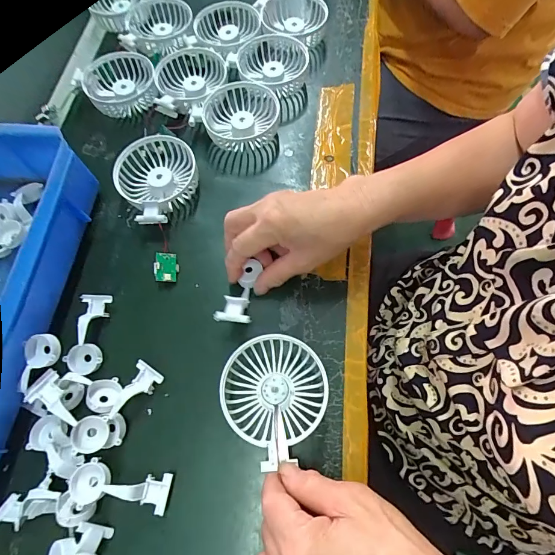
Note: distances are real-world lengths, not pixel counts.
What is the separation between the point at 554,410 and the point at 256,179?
1.122 ft

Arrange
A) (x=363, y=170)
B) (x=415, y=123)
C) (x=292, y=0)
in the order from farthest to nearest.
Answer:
(x=415, y=123), (x=292, y=0), (x=363, y=170)

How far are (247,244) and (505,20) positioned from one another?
1.538 ft

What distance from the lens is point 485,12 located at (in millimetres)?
439

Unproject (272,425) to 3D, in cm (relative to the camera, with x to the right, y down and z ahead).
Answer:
(-0.4, 12.7, 30.7)

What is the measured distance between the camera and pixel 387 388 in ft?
1.276

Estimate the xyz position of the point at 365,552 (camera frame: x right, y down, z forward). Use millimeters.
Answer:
(49, 154, 200)

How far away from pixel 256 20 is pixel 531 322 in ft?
1.556

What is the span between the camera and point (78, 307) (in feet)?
1.141

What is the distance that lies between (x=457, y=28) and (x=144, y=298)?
0.592 meters

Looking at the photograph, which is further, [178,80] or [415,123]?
[415,123]

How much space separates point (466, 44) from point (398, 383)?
1.784 feet

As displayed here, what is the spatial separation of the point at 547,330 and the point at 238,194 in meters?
0.313

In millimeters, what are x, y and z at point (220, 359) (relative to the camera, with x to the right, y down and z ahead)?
(-55, 78, 341)

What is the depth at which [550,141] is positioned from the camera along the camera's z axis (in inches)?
9.01

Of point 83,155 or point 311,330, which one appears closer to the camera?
point 311,330

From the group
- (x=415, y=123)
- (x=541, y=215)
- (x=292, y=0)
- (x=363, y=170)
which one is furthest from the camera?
(x=415, y=123)

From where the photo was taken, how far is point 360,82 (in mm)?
459

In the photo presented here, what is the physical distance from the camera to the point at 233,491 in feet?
0.985

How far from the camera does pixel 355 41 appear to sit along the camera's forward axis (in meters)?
0.487

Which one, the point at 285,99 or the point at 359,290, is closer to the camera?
the point at 359,290

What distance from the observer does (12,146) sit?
35.9 centimetres

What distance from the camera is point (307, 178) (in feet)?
1.347
